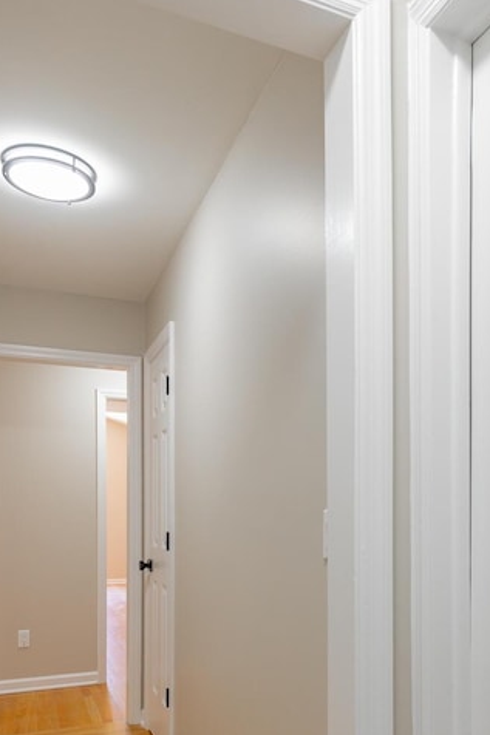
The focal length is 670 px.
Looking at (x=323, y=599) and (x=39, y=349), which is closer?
(x=323, y=599)

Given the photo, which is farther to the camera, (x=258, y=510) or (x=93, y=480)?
(x=93, y=480)

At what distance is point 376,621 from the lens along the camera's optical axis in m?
1.03

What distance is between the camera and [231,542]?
7.45ft

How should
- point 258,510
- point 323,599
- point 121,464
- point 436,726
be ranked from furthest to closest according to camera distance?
point 121,464 → point 258,510 → point 323,599 → point 436,726

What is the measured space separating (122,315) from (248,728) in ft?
9.22

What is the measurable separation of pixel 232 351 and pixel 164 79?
81 cm

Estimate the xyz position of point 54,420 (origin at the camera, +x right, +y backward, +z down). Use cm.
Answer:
(-137, -518, 43)

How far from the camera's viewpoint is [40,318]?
4.17m

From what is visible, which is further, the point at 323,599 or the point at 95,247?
the point at 95,247

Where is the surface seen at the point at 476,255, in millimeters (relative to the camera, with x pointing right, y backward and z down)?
(391, -1150, -182)

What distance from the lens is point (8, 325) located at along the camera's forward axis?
4.10 meters

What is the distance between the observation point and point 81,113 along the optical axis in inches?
98.3

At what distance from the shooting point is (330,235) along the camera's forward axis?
50.1 inches

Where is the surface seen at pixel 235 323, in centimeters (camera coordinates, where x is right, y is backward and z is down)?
(-2, -238, -13)

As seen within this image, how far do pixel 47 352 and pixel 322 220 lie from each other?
2.78 meters

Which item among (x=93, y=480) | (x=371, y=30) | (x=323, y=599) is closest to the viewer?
(x=371, y=30)

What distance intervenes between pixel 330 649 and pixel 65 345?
10.8 feet

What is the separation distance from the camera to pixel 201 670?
2589 millimetres

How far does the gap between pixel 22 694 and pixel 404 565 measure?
445cm

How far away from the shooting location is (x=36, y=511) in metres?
5.01

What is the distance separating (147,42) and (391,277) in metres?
1.29

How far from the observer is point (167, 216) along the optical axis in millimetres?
3188
